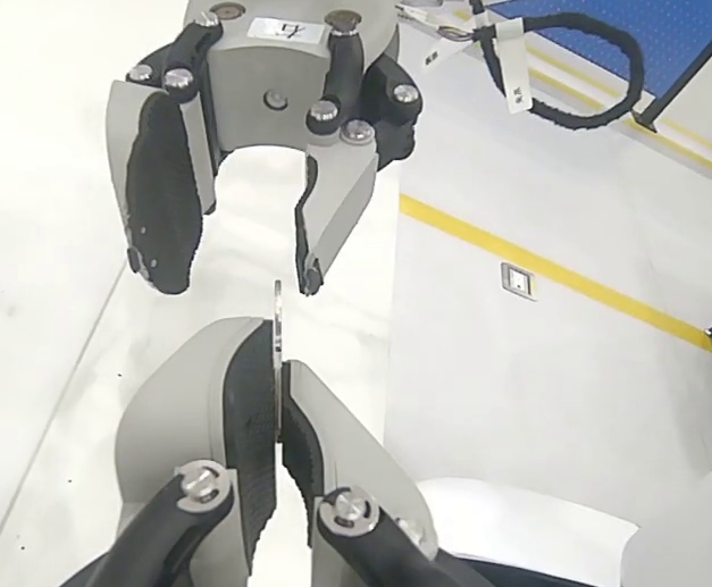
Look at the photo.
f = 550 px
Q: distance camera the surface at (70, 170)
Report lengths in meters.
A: approx. 0.37 m
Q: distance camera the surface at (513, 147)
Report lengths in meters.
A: approx. 2.66 m
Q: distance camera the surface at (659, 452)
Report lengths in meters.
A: approx. 1.76 m
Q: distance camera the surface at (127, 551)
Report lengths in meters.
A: approx. 0.07 m
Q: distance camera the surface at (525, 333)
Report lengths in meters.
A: approx. 1.84 m
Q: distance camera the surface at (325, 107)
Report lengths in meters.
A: approx. 0.17 m
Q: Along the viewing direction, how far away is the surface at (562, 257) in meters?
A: approx. 2.23 m
